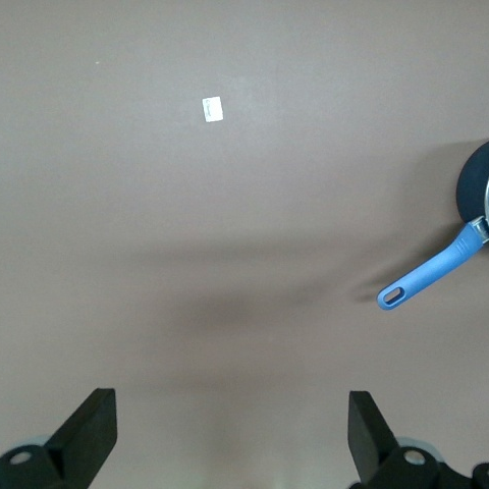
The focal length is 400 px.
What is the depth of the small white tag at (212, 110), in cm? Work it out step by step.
True size ≈ 3.3 cm
Edge pixels: (210, 96), (214, 122)
Size in the image = sqrt((214 - 210)^2 + (122 - 96)^2) = 26 px
Distance from the camera = focal length * true size / size in the image = 400 * 3.3 / 26 = 50.8 cm
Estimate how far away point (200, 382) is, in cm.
62.2
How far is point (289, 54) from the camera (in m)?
0.520
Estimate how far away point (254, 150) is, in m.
0.546
